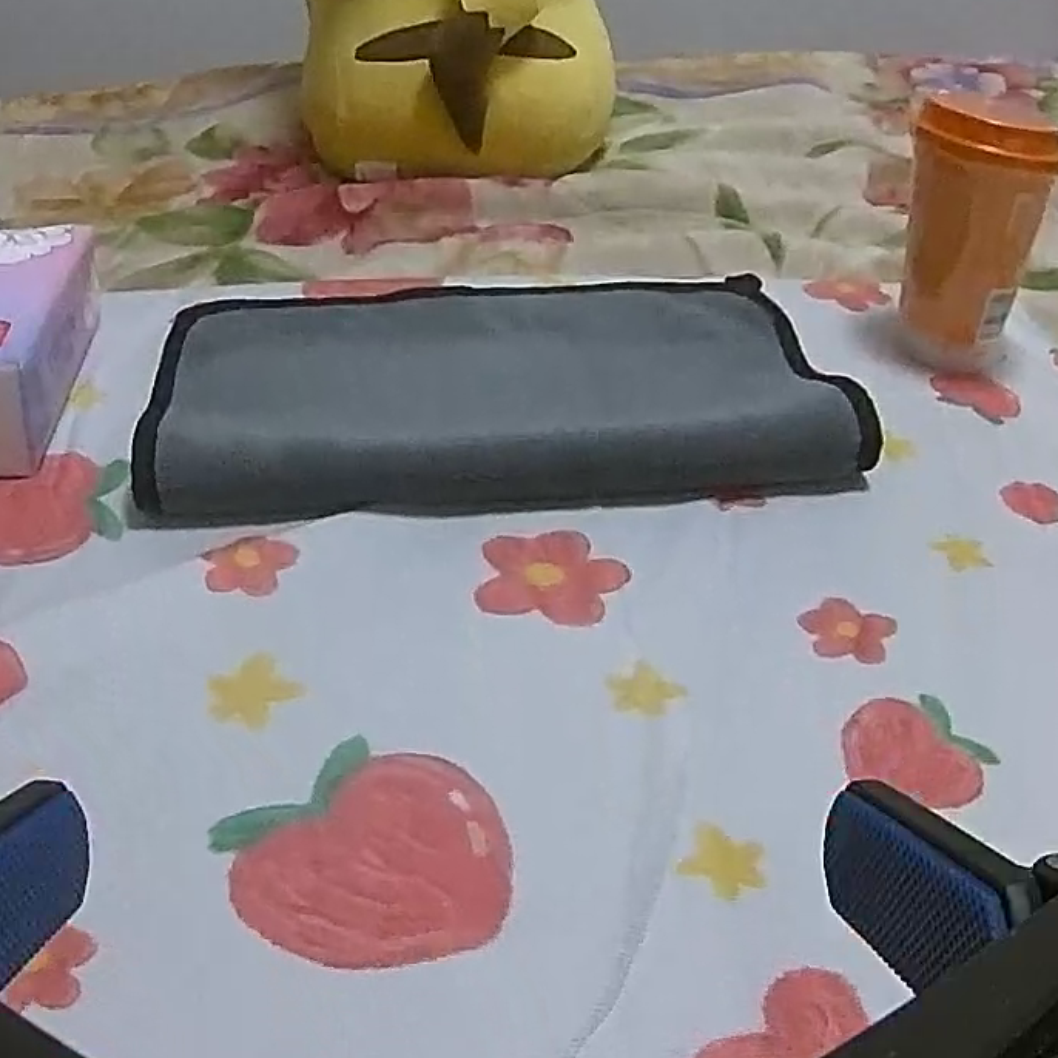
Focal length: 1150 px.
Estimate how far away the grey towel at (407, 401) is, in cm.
47.8
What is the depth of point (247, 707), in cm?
35.1
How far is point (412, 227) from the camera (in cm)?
72.3
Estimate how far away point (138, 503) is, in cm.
42.3
